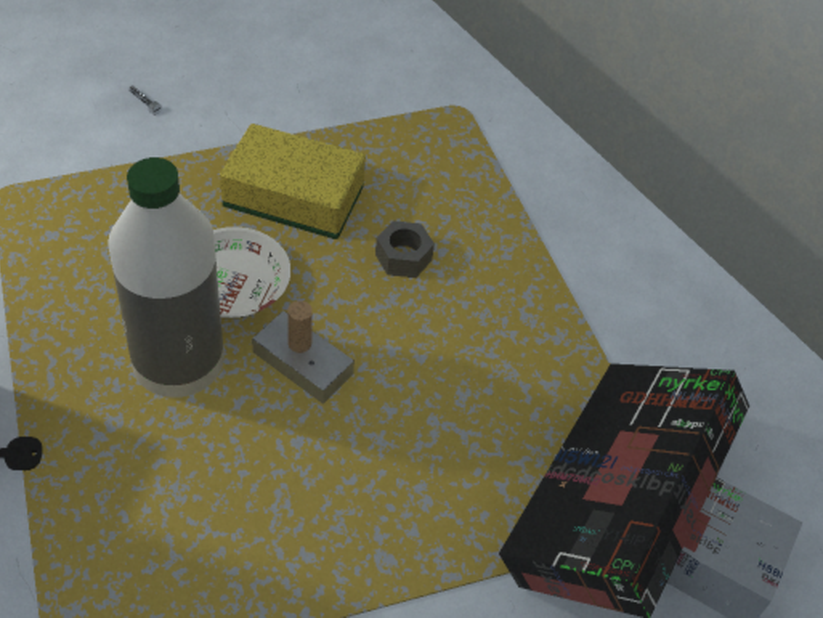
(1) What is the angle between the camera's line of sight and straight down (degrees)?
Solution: about 38 degrees
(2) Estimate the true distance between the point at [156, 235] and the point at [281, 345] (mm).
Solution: about 158 mm
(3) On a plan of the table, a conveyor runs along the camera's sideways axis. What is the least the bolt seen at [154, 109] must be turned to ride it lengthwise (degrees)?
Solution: about 44 degrees
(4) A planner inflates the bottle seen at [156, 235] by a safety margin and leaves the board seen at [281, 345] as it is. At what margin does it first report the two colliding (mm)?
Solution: about 21 mm
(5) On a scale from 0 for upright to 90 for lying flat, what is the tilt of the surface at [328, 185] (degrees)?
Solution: about 90 degrees
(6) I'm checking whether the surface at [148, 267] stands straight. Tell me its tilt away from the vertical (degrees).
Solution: about 28 degrees
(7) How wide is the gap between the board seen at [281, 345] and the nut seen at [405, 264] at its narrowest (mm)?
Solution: about 87 mm
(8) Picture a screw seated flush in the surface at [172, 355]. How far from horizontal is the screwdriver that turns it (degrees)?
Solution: about 0 degrees
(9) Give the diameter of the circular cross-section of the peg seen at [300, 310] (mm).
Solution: about 17 mm
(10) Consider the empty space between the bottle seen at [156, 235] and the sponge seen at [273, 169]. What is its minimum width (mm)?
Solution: about 114 mm
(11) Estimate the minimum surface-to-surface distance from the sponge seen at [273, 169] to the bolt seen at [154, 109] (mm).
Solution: about 99 mm
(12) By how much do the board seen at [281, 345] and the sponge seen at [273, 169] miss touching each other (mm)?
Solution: about 91 mm
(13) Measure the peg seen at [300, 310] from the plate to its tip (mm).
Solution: about 38 mm
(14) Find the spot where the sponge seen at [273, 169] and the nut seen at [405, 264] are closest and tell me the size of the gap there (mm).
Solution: about 33 mm
